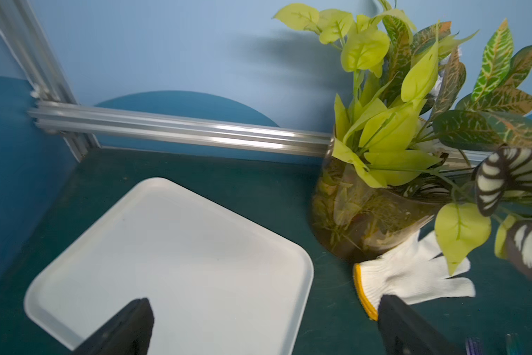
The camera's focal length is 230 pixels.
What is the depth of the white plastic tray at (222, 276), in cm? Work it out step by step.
True span ≈ 32.5 cm
Edges: (58, 256), (310, 287)
Span in pixels = √((310 - 58)² + (287 - 256)²) = 254 px
Depth = focal length · true span / span in pixels = 230 · 32.5 / 254 = 29.4 cm
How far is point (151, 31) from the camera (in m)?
0.318
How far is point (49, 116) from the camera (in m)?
0.347
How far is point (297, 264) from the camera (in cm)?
33.7
